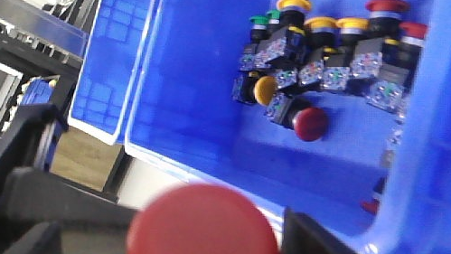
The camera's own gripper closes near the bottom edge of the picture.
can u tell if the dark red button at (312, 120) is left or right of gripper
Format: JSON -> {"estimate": "right"}
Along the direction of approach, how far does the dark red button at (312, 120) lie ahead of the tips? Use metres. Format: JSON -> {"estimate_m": 0.358}
